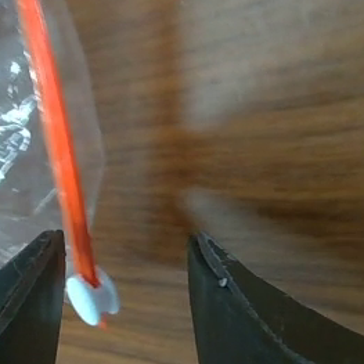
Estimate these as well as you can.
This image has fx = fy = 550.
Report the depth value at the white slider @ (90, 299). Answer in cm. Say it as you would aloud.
fifteen centimetres
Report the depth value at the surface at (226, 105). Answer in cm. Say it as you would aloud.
sixteen centimetres
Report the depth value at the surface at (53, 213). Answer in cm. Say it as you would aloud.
sixteen centimetres
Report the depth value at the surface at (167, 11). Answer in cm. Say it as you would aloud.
fifteen centimetres
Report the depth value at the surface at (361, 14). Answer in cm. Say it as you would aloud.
thirteen centimetres
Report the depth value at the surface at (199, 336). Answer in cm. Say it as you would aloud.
thirteen centimetres
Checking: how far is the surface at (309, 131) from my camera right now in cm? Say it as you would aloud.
fifteen centimetres
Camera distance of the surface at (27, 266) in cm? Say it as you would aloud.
eleven centimetres
